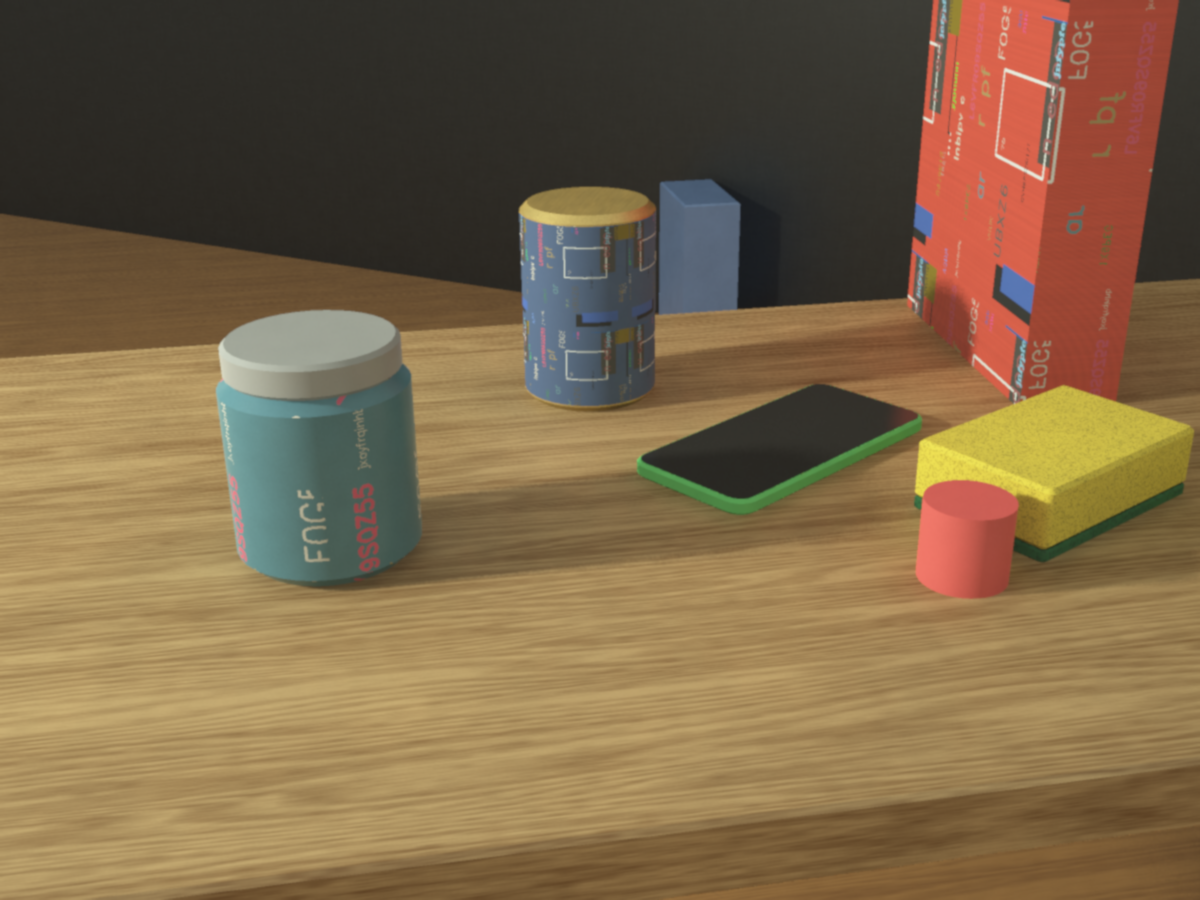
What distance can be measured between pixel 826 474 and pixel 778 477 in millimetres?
30

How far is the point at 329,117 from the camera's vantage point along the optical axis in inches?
142.97

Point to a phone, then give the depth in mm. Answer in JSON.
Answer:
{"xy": [777, 447], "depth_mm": 673}

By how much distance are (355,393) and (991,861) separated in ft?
4.03

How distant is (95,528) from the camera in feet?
2.02

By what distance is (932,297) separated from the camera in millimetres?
859

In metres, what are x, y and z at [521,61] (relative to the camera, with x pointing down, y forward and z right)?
(-0.954, 3.295, -0.193)

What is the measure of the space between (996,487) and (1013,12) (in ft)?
0.97

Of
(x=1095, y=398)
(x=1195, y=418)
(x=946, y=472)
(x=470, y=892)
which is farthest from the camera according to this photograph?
(x=1195, y=418)

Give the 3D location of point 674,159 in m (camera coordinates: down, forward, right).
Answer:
(-0.693, 3.198, 0.178)

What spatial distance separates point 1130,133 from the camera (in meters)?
0.68

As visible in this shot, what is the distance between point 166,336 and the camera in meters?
3.25

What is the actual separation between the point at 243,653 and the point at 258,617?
1.06 inches

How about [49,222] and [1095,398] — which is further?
[49,222]

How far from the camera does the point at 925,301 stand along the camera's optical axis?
34.34 inches

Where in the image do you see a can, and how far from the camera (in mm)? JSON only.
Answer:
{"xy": [588, 297], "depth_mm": 710}

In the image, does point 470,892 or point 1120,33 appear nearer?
point 470,892

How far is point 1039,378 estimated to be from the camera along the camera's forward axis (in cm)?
73.0

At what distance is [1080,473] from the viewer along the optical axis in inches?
22.79
